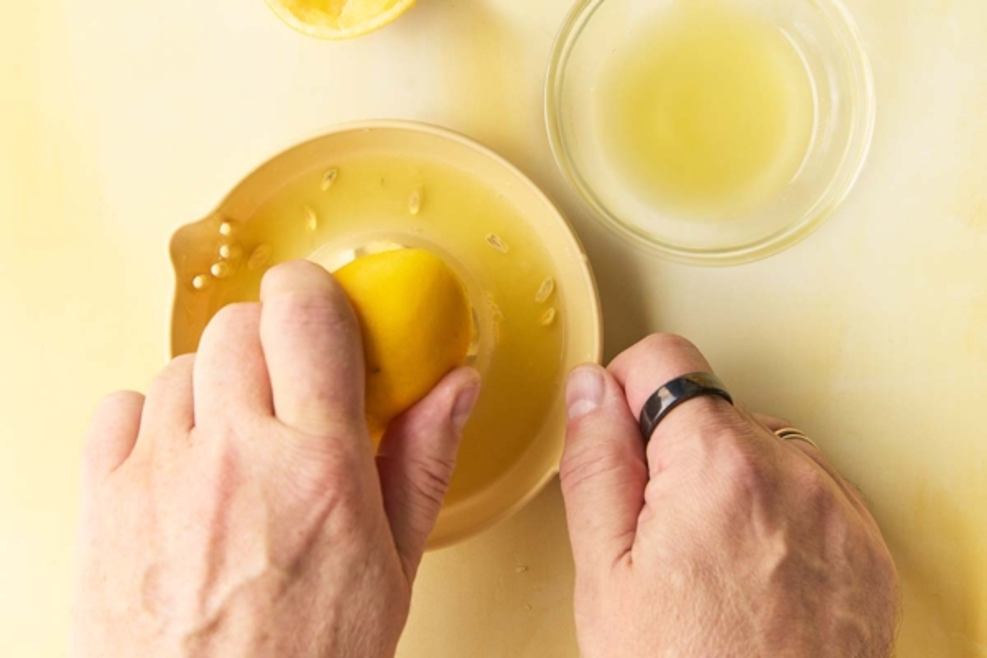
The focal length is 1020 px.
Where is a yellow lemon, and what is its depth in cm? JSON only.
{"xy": [407, 326], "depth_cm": 25.5}
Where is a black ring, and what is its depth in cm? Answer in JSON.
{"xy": [678, 397], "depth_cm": 26.9}
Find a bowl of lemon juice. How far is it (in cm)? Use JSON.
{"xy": [458, 234], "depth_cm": 31.6}
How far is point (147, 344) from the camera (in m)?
0.34
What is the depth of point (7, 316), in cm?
33.7
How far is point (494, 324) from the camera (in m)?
0.32
